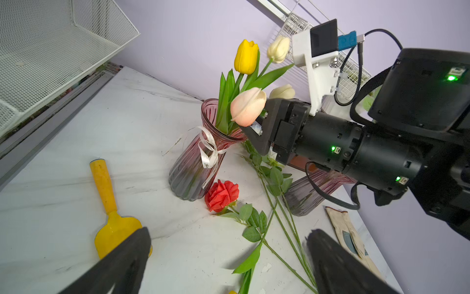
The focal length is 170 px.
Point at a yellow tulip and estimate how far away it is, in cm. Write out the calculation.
Location: (247, 53)
Edges: (236, 54), (257, 59)
Size in pixels = sqrt((257 - 236)^2 + (59 - 54)^2) = 22 px
Real size: about 3.2 cm
Distance from the camera = focal length * real size / size in pixels = 170 * 3.2 / 22 = 24.7 cm
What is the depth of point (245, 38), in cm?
55.6
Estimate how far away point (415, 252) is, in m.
0.598
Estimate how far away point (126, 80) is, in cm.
54.8
